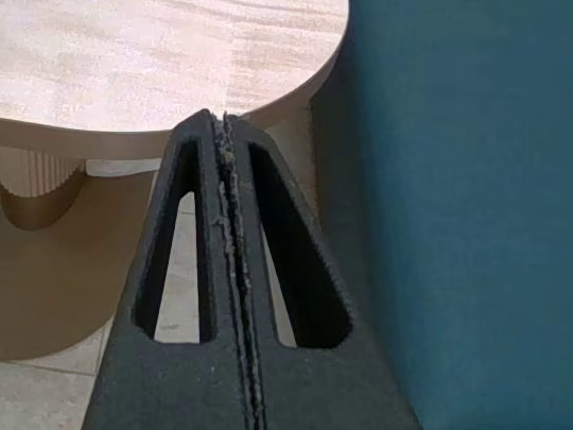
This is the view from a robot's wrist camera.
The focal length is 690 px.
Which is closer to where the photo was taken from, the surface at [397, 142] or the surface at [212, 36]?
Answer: surface at [212, 36]
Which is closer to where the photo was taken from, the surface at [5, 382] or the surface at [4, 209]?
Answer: surface at [5, 382]
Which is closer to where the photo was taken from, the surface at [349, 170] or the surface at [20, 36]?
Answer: surface at [20, 36]
